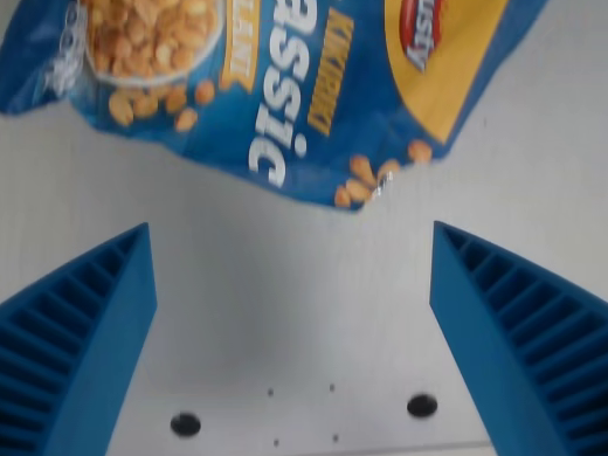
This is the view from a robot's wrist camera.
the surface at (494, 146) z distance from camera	0.358 m.
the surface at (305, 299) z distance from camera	0.390 m.
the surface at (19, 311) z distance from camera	0.111 m.
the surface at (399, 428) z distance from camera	0.425 m.
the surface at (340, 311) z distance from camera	0.393 m.
